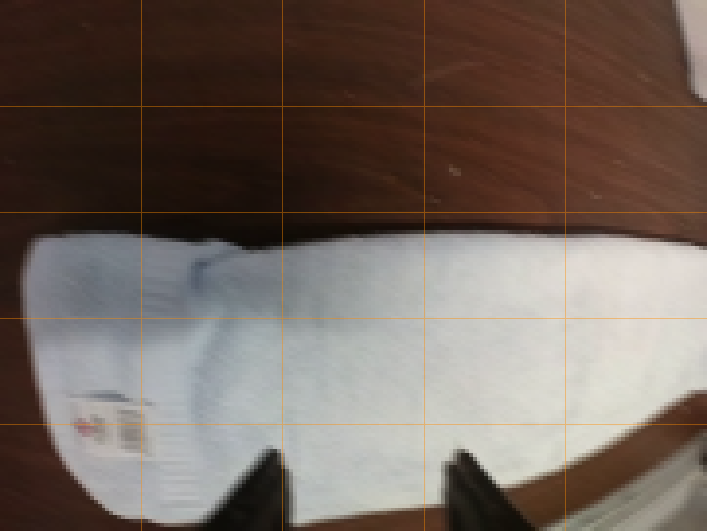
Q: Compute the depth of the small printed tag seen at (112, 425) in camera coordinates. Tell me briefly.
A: 5.7 inches from the camera.
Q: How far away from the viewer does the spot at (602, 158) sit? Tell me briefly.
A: Depth: 9.2 inches.
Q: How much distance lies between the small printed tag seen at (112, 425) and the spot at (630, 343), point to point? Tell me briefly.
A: The distance is about 14.2 inches.
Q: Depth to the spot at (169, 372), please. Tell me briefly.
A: The depth is 6.0 inches.
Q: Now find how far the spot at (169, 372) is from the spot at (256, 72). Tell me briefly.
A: 6.0 inches or so.
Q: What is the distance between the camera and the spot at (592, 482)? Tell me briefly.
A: About 10.5 inches.
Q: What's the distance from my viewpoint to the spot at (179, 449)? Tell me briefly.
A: The depth is 6.5 inches.
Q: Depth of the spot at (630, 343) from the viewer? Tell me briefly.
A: That's 9.9 inches.
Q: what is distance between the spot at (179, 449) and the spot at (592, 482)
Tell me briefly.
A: Around 13.5 inches, point to point.
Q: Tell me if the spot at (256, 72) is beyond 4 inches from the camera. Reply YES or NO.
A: YES
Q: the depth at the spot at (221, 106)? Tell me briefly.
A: The camera is 6.5 inches from the spot at (221, 106).
